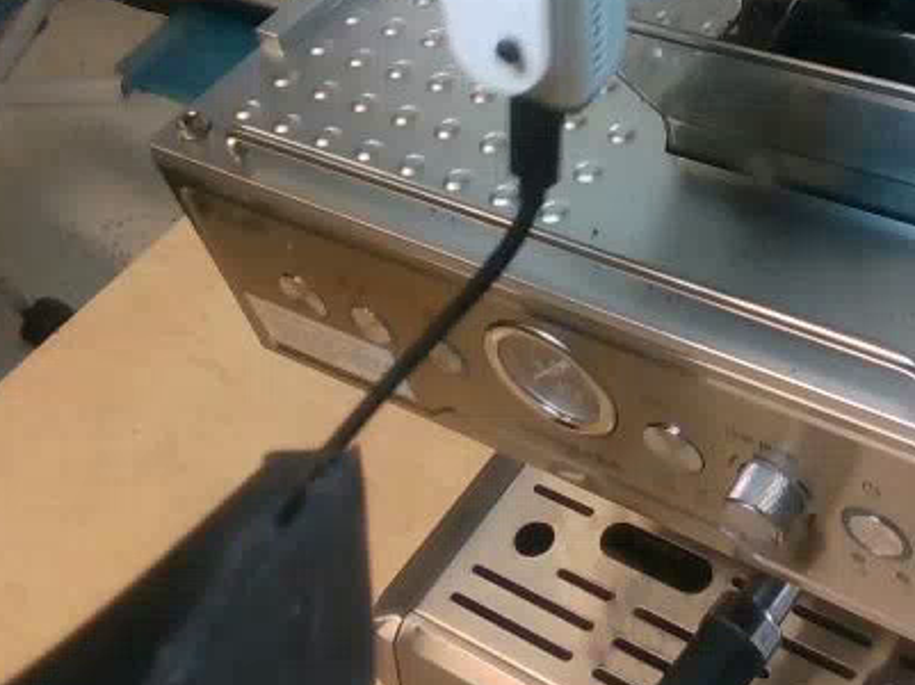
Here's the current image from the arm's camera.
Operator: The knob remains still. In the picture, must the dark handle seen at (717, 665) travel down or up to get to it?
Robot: up
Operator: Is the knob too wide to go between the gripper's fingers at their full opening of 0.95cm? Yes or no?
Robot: yes
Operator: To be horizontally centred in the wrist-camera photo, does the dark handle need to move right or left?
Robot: left
